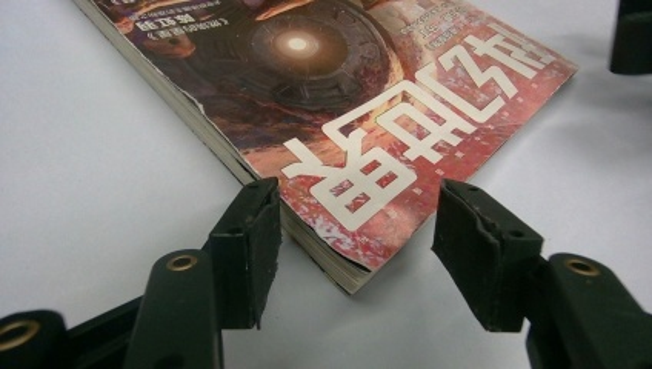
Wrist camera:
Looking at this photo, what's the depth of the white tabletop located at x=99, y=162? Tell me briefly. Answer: It's 0.119 metres away.
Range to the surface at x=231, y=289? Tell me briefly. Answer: Roughly 0.069 metres.
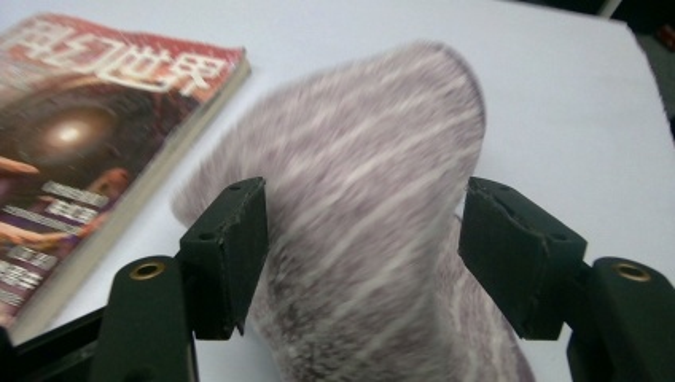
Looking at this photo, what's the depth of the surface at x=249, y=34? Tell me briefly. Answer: It's 0.282 metres away.
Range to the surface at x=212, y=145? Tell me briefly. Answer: Roughly 0.209 metres.
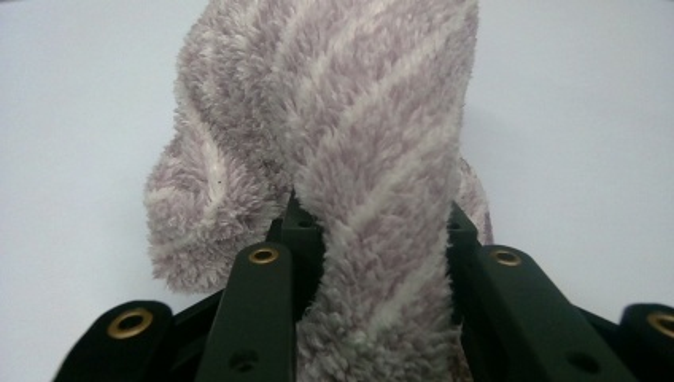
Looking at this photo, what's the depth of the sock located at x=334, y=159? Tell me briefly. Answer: It's 0.077 metres away.
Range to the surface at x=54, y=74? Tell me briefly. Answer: Roughly 0.201 metres.
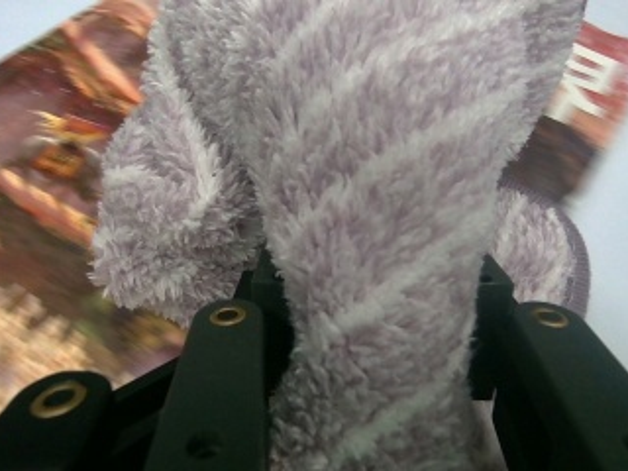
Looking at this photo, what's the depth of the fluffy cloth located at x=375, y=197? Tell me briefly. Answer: It's 0.062 metres away.
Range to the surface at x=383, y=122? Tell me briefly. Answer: Roughly 0.061 metres.
